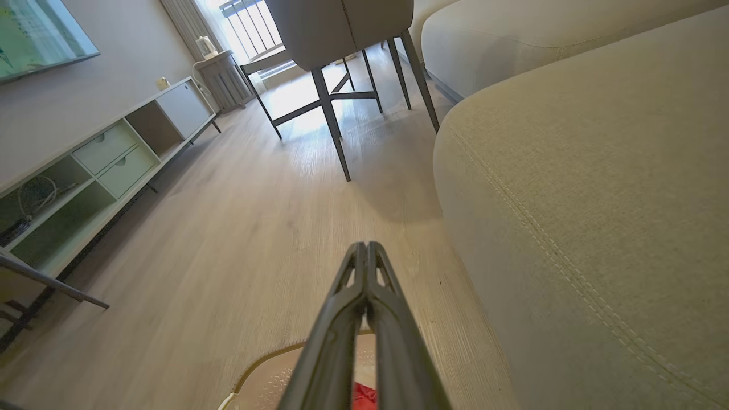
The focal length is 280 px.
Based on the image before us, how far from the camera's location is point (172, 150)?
6.376 ft

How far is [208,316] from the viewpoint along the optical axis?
0.797 m

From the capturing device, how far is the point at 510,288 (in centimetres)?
28.2

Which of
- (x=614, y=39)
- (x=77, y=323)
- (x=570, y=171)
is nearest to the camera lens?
(x=570, y=171)

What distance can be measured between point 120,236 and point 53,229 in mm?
278

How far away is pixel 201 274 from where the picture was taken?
97.6 centimetres

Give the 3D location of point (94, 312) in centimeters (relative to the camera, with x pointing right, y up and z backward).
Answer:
(-103.4, -42.6, -104.3)

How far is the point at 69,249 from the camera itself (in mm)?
1213

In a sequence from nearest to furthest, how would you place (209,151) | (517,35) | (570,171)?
(570,171), (517,35), (209,151)

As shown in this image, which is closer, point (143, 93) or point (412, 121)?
point (412, 121)

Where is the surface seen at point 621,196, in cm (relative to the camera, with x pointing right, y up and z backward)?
(19.2, 0.4, -20.5)

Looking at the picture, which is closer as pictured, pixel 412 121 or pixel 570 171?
pixel 570 171

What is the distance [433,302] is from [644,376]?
1.476 ft

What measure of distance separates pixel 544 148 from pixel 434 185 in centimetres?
59.9

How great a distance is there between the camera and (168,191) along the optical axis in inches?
72.02

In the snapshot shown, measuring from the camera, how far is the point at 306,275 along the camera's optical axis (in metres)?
0.777

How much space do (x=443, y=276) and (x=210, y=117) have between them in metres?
2.515

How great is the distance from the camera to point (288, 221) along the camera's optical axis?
3.358 ft

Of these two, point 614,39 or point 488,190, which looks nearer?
point 488,190

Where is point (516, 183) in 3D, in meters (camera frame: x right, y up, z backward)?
(0.151, 0.018, -0.276)

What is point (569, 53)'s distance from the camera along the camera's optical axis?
1.734 feet

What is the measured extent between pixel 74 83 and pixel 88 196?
0.960m

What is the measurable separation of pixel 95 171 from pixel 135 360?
1127 millimetres
